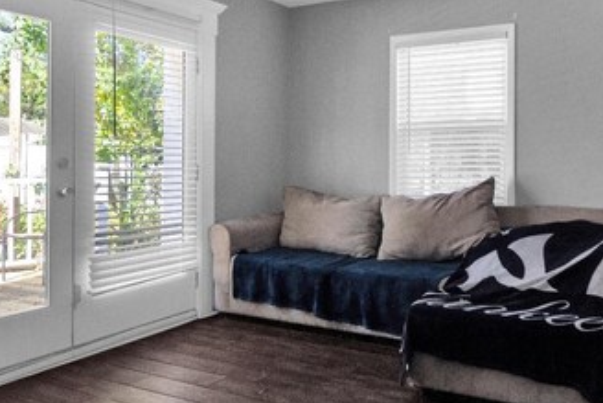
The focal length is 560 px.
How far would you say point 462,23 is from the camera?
4135mm

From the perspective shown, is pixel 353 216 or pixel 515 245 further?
pixel 353 216

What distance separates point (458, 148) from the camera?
4.21 meters

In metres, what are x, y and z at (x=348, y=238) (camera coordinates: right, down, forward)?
(0.38, 0.27, 4.27)

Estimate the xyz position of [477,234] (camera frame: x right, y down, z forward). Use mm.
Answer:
(1225, 229, 3746)

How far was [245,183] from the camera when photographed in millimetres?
4748

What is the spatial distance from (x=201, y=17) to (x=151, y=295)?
78.2 inches

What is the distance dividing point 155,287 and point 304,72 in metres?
2.21

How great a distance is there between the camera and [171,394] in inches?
119

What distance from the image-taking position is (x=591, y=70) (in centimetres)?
359

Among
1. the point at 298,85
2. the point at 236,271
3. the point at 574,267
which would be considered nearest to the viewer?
the point at 574,267

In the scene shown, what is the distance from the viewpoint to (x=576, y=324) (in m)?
2.29

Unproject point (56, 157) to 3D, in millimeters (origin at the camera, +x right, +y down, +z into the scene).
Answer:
(-1348, -267, 3453)

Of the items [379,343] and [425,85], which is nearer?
[379,343]

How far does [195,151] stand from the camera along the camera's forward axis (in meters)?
4.27

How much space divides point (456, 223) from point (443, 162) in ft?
2.13

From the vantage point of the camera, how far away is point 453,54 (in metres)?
4.20

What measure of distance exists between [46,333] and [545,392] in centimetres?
270

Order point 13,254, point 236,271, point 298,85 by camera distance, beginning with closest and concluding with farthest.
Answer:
point 13,254
point 236,271
point 298,85

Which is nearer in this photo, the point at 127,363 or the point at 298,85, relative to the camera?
the point at 127,363

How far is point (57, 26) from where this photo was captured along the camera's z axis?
3389 millimetres

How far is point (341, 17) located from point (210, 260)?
2292mm

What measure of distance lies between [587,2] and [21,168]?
3687 mm
